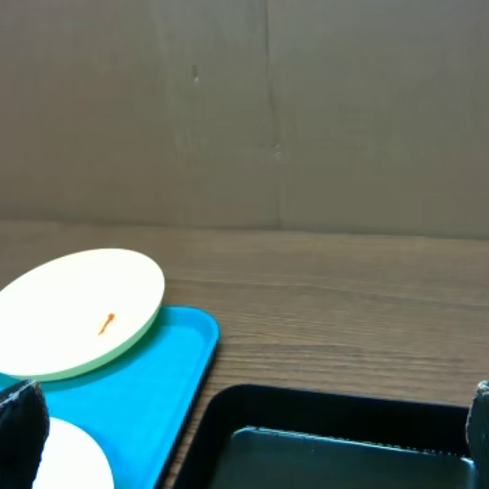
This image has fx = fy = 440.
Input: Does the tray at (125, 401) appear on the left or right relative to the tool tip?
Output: left
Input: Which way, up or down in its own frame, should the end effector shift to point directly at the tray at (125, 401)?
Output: down
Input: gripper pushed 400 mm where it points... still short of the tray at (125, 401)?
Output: no
